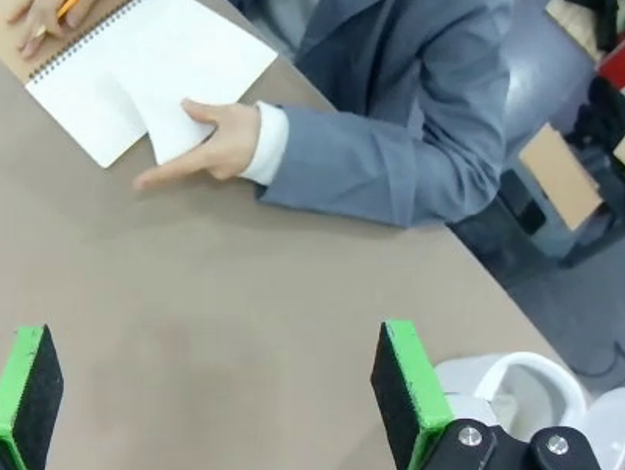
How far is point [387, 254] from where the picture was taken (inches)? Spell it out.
Twenty-four inches
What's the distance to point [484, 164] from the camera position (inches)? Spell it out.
Twenty-three inches
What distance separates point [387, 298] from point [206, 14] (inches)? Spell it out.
Fifteen inches
